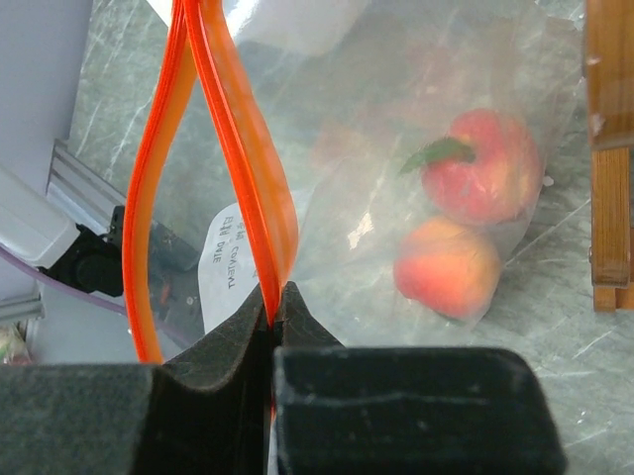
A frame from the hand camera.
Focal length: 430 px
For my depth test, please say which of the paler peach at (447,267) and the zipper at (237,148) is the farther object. The more distant is the paler peach.
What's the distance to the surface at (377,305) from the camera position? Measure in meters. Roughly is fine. Its depth is about 0.39 m.
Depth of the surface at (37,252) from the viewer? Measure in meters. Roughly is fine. Close to 0.39 m.
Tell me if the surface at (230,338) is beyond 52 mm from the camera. yes
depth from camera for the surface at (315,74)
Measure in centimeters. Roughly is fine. Somewhere near 40 cm.
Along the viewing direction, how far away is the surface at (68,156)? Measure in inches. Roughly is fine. Around 25 in.
